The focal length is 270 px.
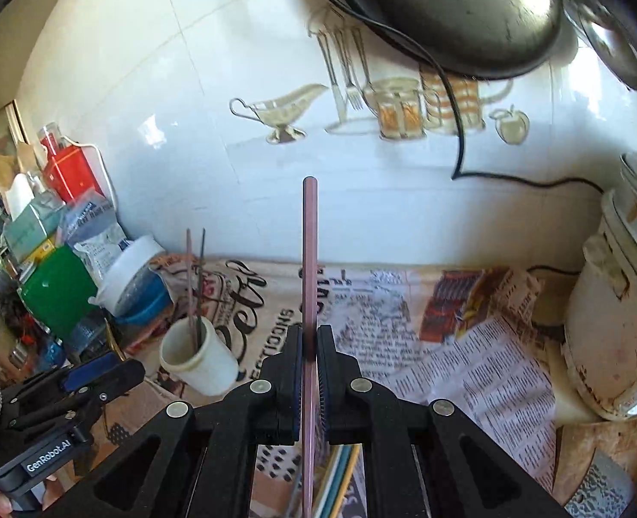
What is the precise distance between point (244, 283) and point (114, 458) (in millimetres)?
478

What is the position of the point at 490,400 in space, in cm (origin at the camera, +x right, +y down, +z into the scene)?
(21.3, 16.9, 23.9)

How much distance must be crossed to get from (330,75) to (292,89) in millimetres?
49

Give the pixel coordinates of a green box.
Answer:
(56,295)

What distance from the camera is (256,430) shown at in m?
0.064

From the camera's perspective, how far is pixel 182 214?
460 mm

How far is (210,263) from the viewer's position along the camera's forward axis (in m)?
0.484

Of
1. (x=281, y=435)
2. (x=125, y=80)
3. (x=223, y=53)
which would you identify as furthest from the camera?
(x=125, y=80)

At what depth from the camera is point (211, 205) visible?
42.6cm

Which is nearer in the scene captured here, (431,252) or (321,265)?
(431,252)

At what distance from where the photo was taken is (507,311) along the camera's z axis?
1.029 feet

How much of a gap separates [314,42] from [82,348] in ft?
2.194

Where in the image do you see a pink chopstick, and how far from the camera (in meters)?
(310,260), 0.124 meters

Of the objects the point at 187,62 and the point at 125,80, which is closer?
the point at 187,62

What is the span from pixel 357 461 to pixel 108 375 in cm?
25.9

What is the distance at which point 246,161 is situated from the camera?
0.352 m

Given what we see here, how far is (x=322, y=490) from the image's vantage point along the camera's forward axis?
206mm

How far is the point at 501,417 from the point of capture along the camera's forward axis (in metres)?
0.216

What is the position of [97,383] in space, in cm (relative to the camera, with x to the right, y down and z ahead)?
(-13.0, 7.2, 10.2)

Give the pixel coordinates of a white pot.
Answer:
(613, 329)
